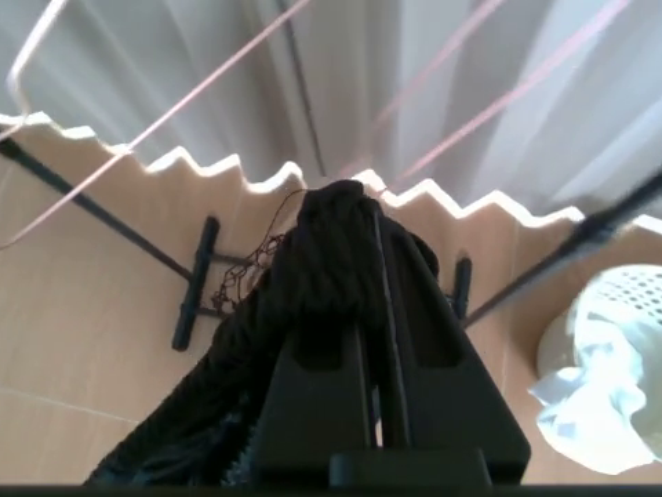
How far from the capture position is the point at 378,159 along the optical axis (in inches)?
46.88

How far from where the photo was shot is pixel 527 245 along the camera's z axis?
1289mm

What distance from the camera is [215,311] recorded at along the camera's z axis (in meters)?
1.309

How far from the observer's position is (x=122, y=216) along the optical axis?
143.6 centimetres

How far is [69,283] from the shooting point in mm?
1375

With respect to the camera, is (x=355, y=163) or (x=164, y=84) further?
(x=355, y=163)

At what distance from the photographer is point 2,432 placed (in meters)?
1.266

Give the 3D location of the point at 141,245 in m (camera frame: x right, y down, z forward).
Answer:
(-0.426, -0.007, 1.007)

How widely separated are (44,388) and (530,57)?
1470mm

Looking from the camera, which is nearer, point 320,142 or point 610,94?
point 610,94

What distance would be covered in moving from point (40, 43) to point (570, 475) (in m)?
1.590

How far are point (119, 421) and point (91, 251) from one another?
0.520 m

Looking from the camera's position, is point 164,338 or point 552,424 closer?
point 552,424

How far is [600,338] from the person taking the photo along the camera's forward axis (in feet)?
2.977

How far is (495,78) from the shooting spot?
82.8 centimetres

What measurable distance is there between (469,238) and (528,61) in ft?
2.031

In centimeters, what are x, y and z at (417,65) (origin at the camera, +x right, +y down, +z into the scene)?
(15.6, -33.2, 82.3)

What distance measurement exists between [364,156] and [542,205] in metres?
0.506

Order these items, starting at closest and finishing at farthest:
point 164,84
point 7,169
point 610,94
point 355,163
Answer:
1. point 610,94
2. point 164,84
3. point 355,163
4. point 7,169

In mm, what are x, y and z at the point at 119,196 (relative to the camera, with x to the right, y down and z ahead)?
(-691, -168, 1461)

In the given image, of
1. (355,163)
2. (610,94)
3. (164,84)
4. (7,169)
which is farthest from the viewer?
(7,169)

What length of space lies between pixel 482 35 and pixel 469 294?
71.3cm

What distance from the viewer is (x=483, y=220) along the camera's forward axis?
1.322 meters
